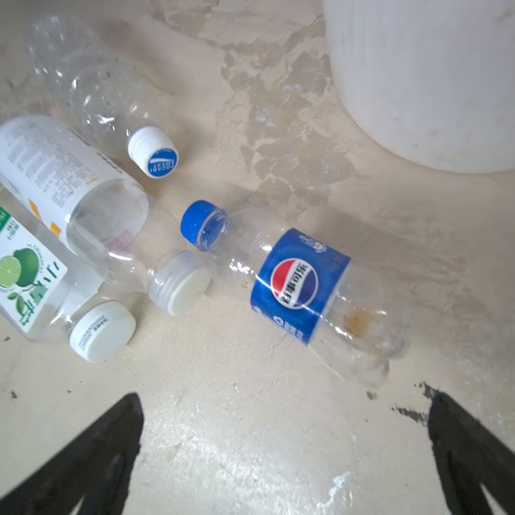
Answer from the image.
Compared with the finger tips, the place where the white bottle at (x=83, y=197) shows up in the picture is higher.
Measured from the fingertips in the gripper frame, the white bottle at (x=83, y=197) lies 13.7 centimetres left, 3.4 centimetres up and 12.5 centimetres forward.
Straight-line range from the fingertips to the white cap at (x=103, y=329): 16.5 centimetres.
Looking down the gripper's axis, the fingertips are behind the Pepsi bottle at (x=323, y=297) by 6.8 centimetres.
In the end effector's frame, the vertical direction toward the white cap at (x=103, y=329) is down.
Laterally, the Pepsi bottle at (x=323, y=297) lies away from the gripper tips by 1.9 centimetres right.
